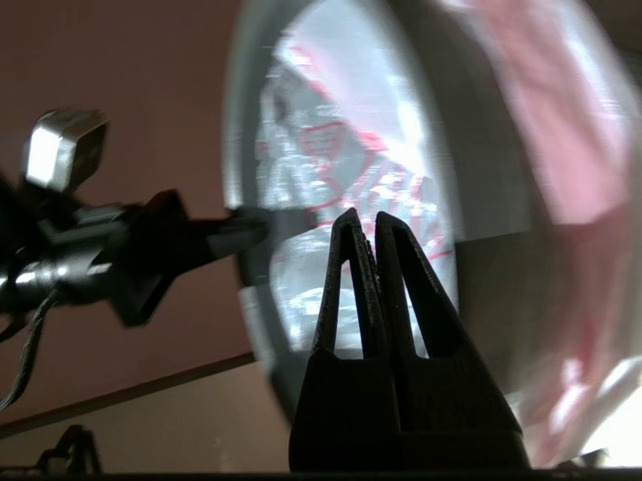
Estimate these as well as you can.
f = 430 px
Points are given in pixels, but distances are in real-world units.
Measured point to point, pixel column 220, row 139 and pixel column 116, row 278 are 0.447 m apart.
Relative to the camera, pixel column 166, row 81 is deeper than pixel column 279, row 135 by 0.333 m.
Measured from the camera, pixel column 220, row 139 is 0.692 m away.
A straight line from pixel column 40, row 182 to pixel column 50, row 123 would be 0.042 m long.
